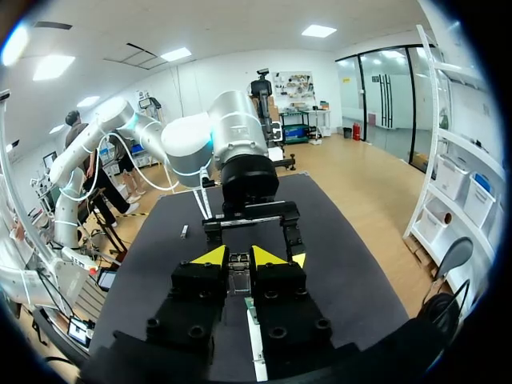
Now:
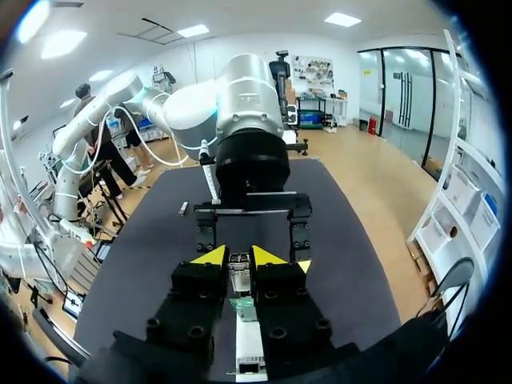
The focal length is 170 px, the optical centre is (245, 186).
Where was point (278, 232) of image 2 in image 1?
[276, 244]
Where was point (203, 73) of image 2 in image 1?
[187, 97]
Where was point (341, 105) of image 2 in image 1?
[324, 116]
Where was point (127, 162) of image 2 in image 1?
[119, 189]
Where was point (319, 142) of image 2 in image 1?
[306, 156]
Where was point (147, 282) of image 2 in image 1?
[158, 301]
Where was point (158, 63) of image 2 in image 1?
[143, 88]
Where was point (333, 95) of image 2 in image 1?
[315, 107]
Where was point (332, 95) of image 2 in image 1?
[314, 107]
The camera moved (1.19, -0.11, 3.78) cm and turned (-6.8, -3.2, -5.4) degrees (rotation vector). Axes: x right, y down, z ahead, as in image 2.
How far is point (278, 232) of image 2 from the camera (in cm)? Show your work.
Match in image 1: (276, 244)
Lens distortion: small
Corrected for the turn = (276, 244) rotated by (6.8, 3.2, 5.4) degrees = (280, 226)
Shift in y = 226 − 232 = -6 px, too small to triangulate
Depth ≈ 37.2 cm
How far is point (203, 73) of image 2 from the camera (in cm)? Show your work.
Match in image 1: (187, 97)
Lens distortion: too large to triangulate
Depth ≈ 299.6 cm
